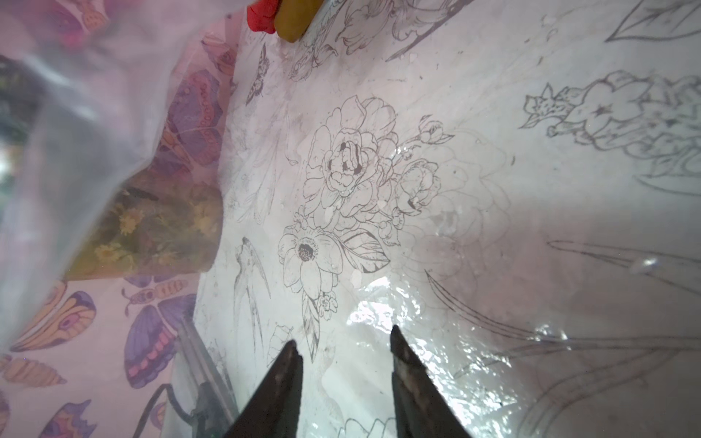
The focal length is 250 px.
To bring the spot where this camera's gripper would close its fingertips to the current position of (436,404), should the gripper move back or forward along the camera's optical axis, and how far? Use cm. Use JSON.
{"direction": "back", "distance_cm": 3.2}

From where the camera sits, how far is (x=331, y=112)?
22.2cm

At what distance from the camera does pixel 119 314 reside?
1.491ft

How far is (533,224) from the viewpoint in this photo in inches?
4.10

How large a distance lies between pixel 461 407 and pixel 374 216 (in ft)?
0.344

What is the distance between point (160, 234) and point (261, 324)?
21.5 centimetres

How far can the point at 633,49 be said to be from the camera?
0.090 metres

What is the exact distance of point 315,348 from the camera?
193 mm

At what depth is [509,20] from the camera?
0.123 metres

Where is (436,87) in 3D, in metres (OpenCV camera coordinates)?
(0.055, -0.071, 0.147)

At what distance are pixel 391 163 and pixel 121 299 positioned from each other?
56.0 centimetres

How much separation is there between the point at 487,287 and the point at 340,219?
4.33 inches

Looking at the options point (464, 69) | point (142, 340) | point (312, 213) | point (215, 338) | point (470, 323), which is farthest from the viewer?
point (142, 340)

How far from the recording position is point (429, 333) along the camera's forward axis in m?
0.129

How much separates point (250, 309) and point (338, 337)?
156mm

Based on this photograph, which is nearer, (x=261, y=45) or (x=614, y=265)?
(x=614, y=265)

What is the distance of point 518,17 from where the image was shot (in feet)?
0.394

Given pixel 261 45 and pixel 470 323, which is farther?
pixel 261 45

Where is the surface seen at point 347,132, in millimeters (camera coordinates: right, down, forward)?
(2, -63, 202)

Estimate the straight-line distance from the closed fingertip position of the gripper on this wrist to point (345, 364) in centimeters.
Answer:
8.6

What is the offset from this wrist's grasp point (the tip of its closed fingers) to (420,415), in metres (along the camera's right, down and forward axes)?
(0.018, -0.004, -0.034)

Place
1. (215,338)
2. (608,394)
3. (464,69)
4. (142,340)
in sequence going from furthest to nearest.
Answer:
(142,340)
(215,338)
(464,69)
(608,394)

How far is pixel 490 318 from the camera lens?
0.111 metres

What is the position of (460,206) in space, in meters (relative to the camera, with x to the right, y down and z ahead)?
(0.060, -0.004, 0.127)

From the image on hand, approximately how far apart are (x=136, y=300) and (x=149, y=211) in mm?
233

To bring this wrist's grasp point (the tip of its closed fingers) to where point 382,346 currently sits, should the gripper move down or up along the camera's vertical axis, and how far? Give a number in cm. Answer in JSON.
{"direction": "down", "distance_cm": 2.4}

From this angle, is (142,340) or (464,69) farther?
(142,340)
